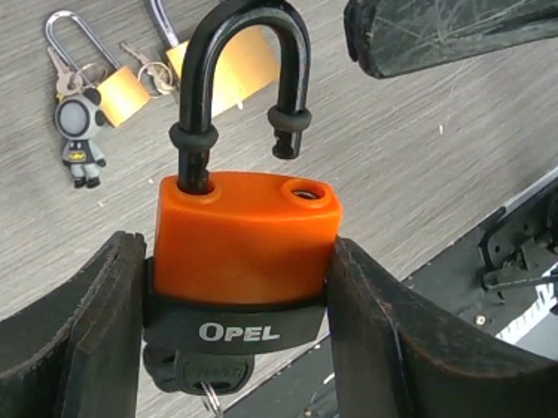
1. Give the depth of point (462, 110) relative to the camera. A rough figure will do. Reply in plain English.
About 50 cm from the camera.
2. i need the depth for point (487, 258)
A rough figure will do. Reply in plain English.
53 cm or so.
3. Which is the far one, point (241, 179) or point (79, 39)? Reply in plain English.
It would be point (79, 39).
